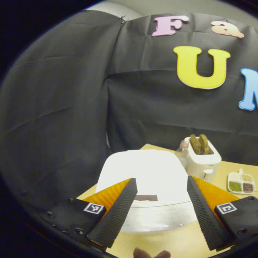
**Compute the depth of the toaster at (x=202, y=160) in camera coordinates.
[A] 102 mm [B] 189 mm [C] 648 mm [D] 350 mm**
[D] 350 mm

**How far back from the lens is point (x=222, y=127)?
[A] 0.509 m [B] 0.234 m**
[A] 0.509 m

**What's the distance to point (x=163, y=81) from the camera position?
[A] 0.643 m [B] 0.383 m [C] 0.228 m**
[A] 0.643 m

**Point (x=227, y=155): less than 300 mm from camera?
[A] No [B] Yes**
[A] No

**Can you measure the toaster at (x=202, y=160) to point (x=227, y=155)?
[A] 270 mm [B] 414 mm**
[B] 414 mm

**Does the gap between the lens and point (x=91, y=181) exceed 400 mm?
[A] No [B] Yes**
[B] Yes

